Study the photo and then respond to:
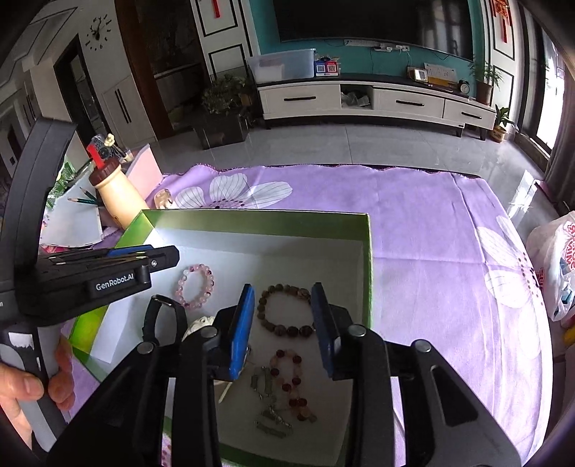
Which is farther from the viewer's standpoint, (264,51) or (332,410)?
(264,51)

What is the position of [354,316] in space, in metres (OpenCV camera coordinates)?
(0.067, 0.079, 0.193)

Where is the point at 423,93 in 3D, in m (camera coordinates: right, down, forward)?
(1.032, -1.038, 1.149)

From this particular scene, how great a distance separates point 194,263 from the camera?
271mm

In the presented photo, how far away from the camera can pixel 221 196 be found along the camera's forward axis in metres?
0.369

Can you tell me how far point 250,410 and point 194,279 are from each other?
167mm

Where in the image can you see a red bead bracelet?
(286, 388)

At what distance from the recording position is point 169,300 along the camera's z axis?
8.02 inches

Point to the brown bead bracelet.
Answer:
[286, 329]

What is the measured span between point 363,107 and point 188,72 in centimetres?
278.2

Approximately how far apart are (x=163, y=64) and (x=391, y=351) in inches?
158.35

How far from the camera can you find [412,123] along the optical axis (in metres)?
1.379

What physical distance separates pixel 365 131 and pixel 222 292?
159.9 centimetres

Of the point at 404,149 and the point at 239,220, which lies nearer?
the point at 239,220

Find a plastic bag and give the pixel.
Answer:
(553, 266)

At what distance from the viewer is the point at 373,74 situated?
135.8 cm

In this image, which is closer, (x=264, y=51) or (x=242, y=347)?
(x=242, y=347)

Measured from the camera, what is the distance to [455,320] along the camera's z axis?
0.543ft

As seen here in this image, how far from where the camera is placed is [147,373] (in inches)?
2.07

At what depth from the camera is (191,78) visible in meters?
2.583
